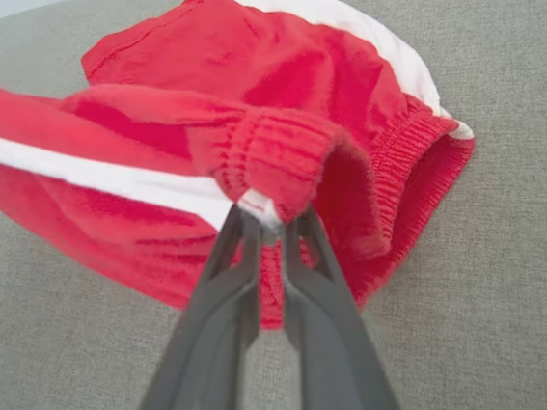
Input: Please tell me the depth of the spot at (348,87) as seen from the camera. Tell me briefly.
Output: About 9.5 inches from the camera.
Input: Looking at this photo, is the spot at (200,57) farther from the camera than the spot at (364,115)?
Output: yes
Input: what's the real distance the spot at (351,0) to the spot at (74,404)
Tell me briefly.
Output: approx 11.2 inches
Input: Which has the larger distance to the camera, the spot at (74,404) or the spot at (351,0)? Tell me briefly.
Output: That would be the spot at (351,0).
Input: The spot at (490,13) — depth? Tell me briefly.
Output: Roughly 9.8 inches.
Input: Along the viewing direction, how far away is the spot at (25,248)? Tell me briefly.
Output: The camera is 12.2 inches from the spot at (25,248).
Input: Distance, the spot at (490,13) to the spot at (364,115)? Tell me briefly.
Output: It comes to 4.0 inches.
